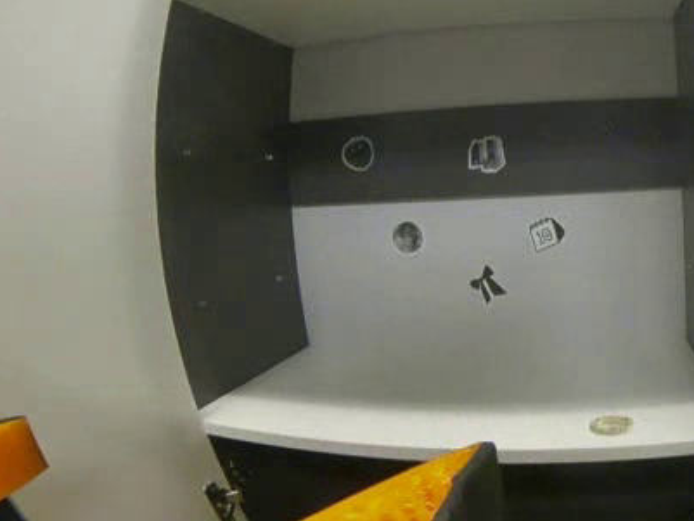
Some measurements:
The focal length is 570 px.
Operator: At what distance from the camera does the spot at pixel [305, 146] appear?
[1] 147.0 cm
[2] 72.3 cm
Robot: 2
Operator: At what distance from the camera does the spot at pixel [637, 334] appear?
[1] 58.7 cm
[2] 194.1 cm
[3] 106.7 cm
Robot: 1
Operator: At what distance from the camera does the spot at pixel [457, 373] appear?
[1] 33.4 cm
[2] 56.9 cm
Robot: 2
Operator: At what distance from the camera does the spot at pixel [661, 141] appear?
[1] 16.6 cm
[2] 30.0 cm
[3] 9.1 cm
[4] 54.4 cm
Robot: 4
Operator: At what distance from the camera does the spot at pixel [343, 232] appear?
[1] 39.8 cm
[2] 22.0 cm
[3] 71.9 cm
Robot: 3
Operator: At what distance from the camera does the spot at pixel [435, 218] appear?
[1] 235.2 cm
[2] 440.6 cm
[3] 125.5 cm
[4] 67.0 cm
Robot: 4
